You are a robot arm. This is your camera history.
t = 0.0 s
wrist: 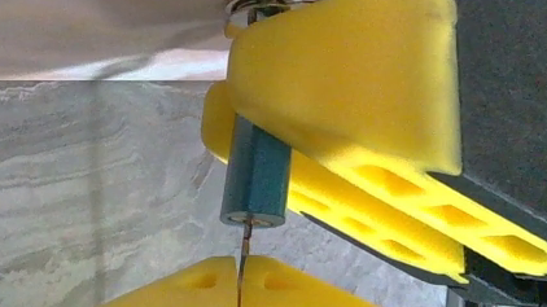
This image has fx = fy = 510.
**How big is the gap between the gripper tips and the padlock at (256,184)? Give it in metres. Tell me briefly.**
0.020 m, roughly.

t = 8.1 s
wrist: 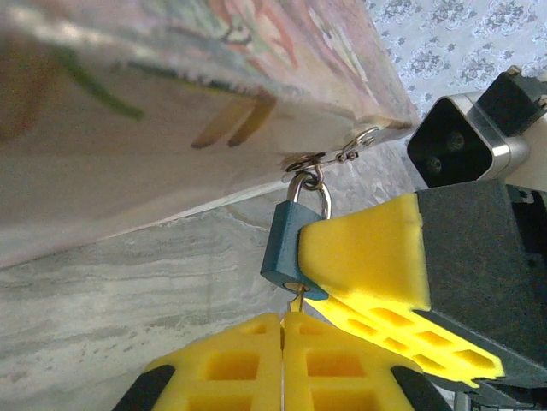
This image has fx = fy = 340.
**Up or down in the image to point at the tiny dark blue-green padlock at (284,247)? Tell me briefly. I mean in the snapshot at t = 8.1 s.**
Shift up, then it points at the tiny dark blue-green padlock at (284,247).

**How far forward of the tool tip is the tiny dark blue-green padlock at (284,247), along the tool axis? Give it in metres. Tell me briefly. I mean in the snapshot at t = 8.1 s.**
I'd say 0.020 m.

